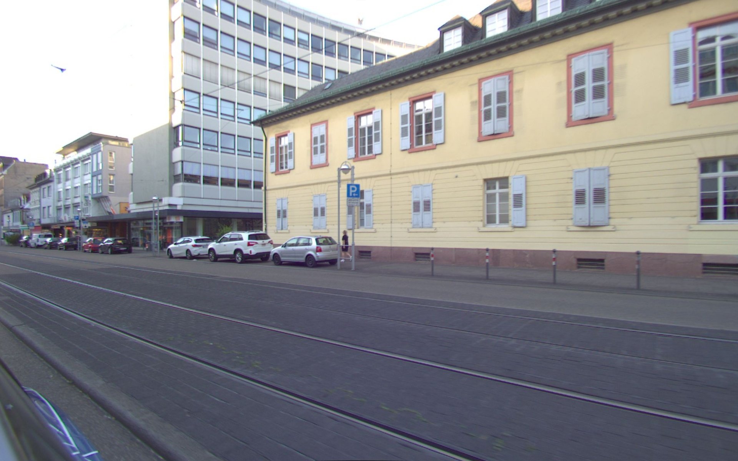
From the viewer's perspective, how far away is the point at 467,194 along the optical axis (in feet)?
54.9

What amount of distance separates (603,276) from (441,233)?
264 inches

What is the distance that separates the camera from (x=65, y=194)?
58.9m

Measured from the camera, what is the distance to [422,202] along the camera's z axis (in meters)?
18.2

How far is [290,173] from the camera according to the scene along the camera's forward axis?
24.4 meters

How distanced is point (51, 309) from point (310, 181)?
16486 millimetres

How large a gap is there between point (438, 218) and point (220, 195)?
26234 mm

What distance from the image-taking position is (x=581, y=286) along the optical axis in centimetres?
1075

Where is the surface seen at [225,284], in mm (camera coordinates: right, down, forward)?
(-4036, 1566, 11198)

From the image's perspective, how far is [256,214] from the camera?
126 ft

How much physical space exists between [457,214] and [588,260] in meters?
5.33

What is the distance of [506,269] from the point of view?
49.6 feet

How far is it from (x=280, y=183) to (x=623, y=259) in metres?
19.1

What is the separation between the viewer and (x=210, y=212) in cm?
3490

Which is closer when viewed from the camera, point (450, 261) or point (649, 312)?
point (649, 312)

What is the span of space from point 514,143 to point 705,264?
7.23m

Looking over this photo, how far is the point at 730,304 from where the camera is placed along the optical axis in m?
7.92

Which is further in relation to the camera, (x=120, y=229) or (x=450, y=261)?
(x=120, y=229)

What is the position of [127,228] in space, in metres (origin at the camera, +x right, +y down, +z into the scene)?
(-27.19, -0.04, 44.29)

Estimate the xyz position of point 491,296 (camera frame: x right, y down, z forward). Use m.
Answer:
(3.16, 1.60, 9.45)

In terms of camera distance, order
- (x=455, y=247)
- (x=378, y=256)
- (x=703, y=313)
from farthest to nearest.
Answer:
(x=378, y=256) → (x=455, y=247) → (x=703, y=313)

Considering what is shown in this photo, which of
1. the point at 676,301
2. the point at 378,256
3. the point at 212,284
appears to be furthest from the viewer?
the point at 378,256
